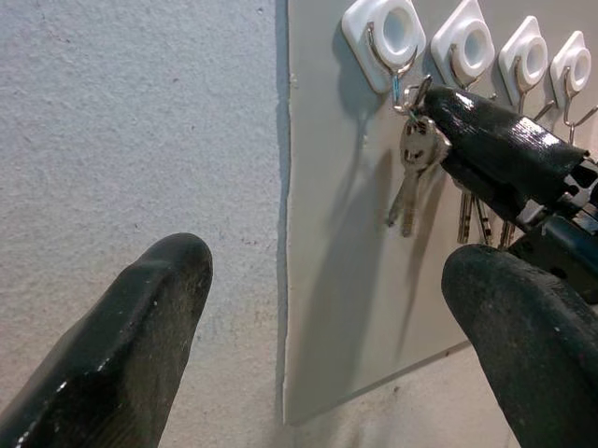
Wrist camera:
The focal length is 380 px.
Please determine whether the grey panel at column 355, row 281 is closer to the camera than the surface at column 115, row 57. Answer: No
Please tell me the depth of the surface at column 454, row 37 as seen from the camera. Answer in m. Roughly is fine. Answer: About 0.19 meters
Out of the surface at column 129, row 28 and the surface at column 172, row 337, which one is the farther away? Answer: The surface at column 129, row 28
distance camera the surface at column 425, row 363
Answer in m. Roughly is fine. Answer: About 0.26 meters
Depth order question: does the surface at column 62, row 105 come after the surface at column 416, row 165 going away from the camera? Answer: No
